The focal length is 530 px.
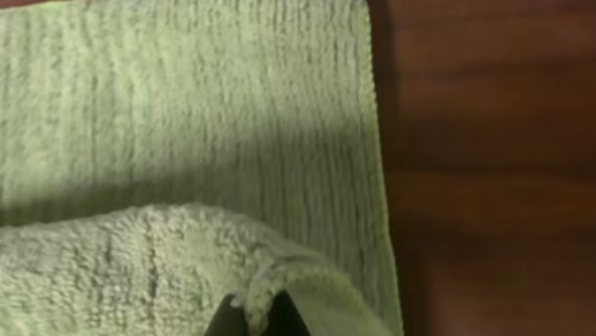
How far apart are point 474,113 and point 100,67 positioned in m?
0.122

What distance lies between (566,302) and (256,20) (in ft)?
0.393

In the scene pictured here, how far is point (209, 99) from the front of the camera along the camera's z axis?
16.6 centimetres

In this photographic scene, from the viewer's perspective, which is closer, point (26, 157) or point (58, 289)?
point (58, 289)

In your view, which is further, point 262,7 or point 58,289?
point 262,7

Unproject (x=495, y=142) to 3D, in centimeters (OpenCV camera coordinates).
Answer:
(5.6, -0.7, 15.6)

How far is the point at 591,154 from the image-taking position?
151 mm

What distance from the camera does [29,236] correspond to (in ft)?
0.506

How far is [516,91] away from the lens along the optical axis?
157 millimetres

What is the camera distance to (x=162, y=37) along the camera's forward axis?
171 millimetres

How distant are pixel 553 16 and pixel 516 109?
0.029m

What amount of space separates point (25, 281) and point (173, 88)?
7.4 cm

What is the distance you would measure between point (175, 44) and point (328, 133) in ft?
0.195

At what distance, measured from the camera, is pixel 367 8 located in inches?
6.52

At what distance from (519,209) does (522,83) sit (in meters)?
0.036

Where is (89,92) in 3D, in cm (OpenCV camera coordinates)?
(-7.2, -2.6, 17.5)

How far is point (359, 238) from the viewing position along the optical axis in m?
0.156

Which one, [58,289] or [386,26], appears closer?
[58,289]

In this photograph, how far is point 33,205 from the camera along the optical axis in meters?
0.173

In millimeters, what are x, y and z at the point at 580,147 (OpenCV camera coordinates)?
(77, -6, 152)

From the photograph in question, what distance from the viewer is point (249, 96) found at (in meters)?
0.164
